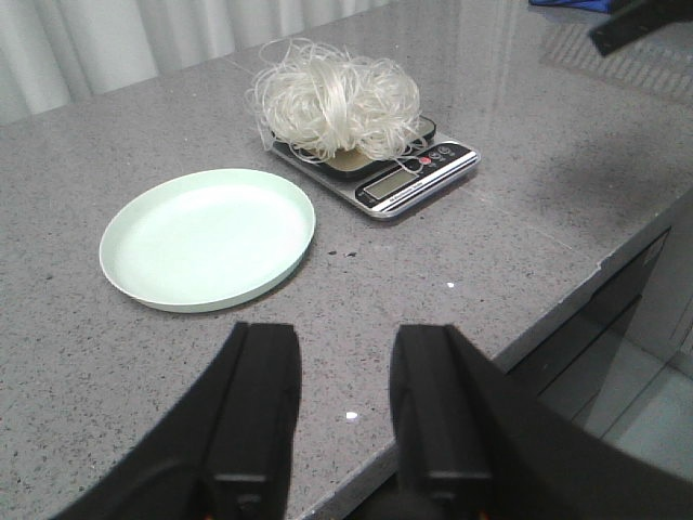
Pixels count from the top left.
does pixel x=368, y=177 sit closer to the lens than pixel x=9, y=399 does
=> No.
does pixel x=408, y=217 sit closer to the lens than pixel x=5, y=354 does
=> No.
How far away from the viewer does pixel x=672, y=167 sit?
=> 53.6 cm.
